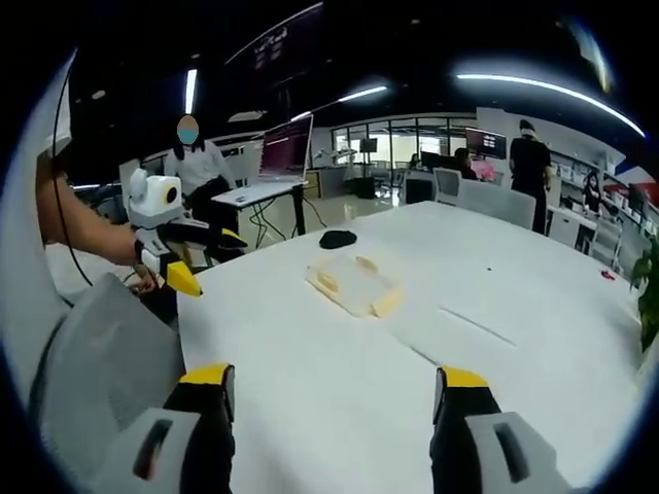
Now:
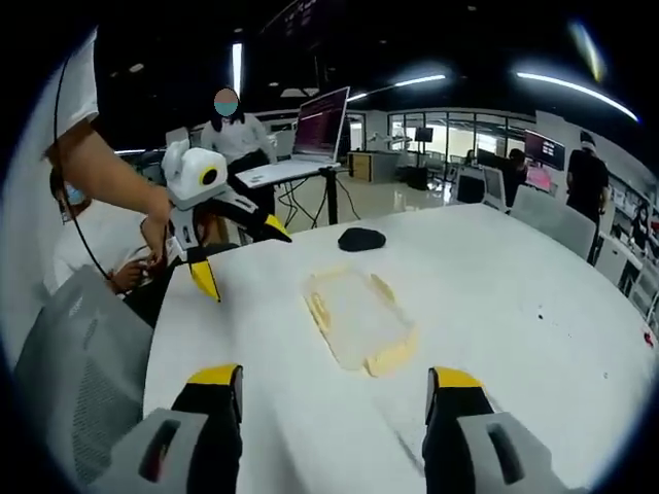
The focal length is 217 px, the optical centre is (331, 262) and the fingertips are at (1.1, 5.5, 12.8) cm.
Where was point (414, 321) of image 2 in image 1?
[398, 281]
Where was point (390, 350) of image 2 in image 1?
[385, 300]
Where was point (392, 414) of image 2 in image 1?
[404, 337]
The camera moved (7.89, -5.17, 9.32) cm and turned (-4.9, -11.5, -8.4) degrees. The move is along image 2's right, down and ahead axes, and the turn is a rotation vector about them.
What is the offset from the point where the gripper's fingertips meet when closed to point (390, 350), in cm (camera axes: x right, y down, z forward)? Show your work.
In image 1: (385, 300)
Lens distortion: too large to triangulate
Depth ≈ 23.4 cm
Right of the camera ≈ 7.0 cm
Down from the camera ≈ 10.3 cm
Offset = (right, down, depth) - fingertips = (7.0, 10.3, 23.4) - (1.1, 5.5, 12.8) = (5.9, 4.8, 10.6) cm
Is that point where the fingertips would close? no
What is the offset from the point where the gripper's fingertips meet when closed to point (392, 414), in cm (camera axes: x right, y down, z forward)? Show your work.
In image 1: (404, 337)
Lens distortion: too large to triangulate
Depth ≈ 16.7 cm
Right of the camera ≈ 6.0 cm
Down from the camera ≈ 14.8 cm
Offset = (right, down, depth) - fingertips = (6.0, 14.8, 16.7) - (1.1, 5.5, 12.8) = (4.9, 9.3, 3.9) cm
Is that point where the fingertips would close? no
